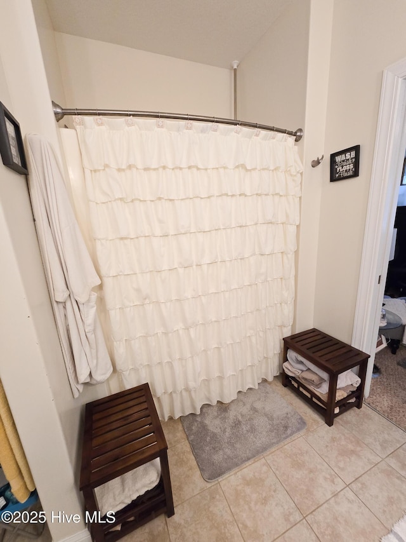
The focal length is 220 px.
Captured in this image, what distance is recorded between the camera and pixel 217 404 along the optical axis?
66.2 inches

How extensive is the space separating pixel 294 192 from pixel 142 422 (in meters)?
1.71

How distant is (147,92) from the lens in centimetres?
180

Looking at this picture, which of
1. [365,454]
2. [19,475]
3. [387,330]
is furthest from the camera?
[387,330]

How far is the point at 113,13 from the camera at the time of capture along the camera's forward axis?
4.61 feet

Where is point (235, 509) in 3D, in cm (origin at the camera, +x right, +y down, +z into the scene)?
(16, 119, 108)

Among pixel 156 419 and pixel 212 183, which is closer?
pixel 156 419

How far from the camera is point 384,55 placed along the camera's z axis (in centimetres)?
119

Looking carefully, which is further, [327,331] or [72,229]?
[327,331]

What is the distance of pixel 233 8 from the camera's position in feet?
4.68

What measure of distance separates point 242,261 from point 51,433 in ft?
4.22

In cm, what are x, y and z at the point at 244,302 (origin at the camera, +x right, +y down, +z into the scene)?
(30, 23, 157)

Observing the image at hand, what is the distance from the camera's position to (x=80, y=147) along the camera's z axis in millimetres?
1055

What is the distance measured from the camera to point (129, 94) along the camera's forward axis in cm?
175

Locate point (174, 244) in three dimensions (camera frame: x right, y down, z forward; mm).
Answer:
(-170, -160, 1295)

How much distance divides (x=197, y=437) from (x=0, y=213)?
1.61 meters

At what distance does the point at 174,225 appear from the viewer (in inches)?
50.1

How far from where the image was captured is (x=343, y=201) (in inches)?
60.2

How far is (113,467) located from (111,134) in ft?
4.98

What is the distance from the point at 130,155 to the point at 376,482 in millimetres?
2152

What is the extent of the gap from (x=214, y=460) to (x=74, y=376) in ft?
3.16

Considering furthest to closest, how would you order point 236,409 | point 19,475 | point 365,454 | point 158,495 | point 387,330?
point 387,330
point 236,409
point 365,454
point 158,495
point 19,475

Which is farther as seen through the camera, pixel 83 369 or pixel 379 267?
pixel 379 267
